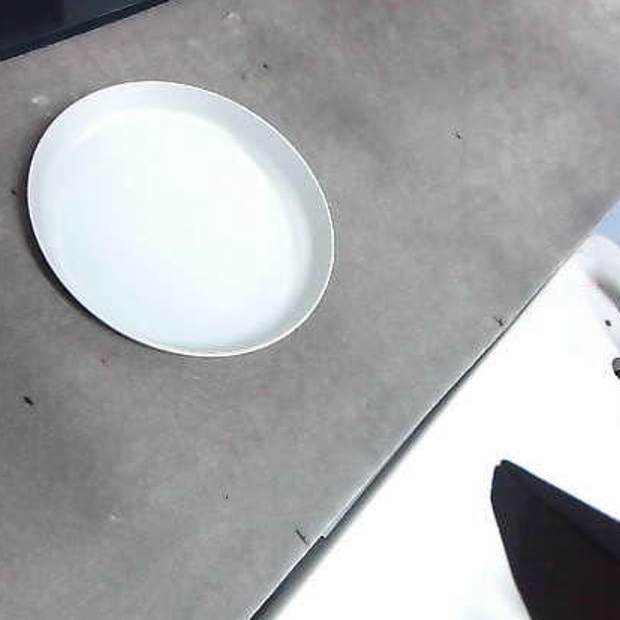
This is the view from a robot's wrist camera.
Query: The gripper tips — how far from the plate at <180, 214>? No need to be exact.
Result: about 31 centimetres
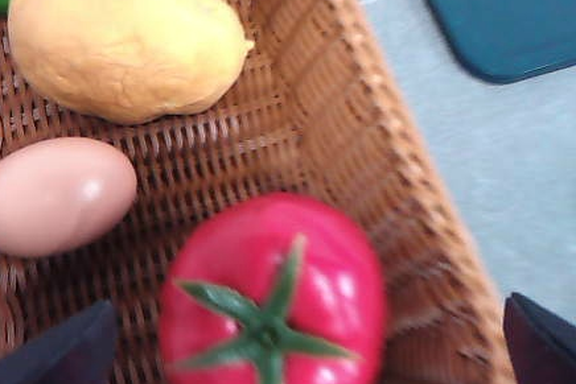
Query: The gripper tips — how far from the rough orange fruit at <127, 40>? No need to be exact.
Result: about 15 centimetres
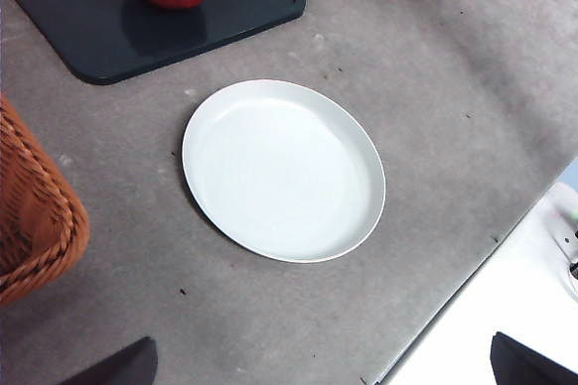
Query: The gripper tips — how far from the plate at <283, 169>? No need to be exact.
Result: about 31 centimetres
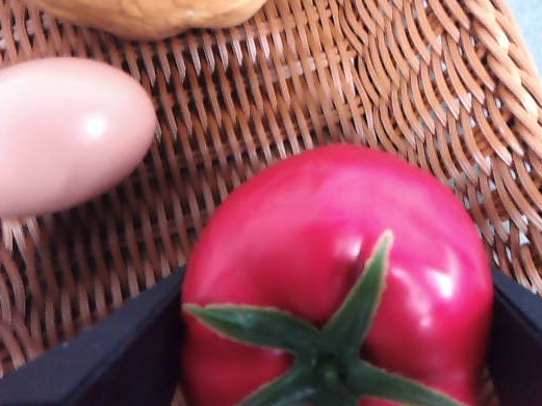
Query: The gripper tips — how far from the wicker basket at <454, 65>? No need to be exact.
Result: about 7 centimetres
